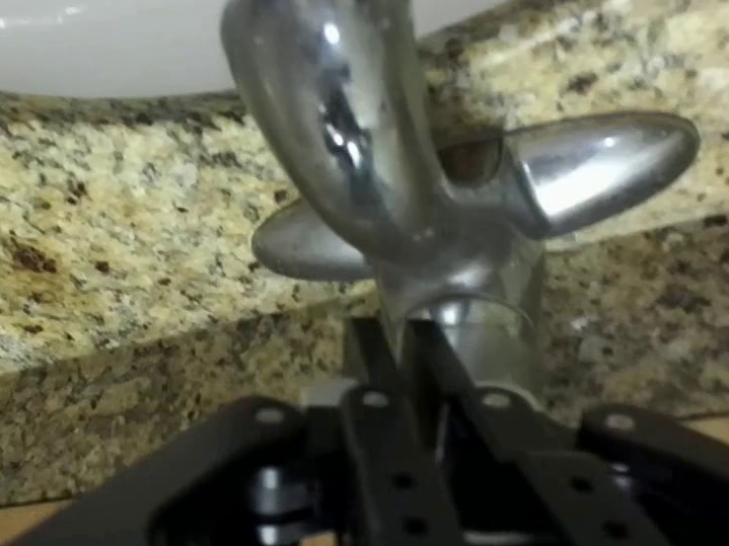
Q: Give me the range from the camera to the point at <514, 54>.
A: about 23 cm
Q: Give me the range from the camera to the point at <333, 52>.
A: about 15 cm
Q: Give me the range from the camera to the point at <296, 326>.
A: about 34 cm
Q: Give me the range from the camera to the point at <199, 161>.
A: about 27 cm
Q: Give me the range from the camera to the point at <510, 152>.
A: about 25 cm
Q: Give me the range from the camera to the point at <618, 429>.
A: about 12 cm
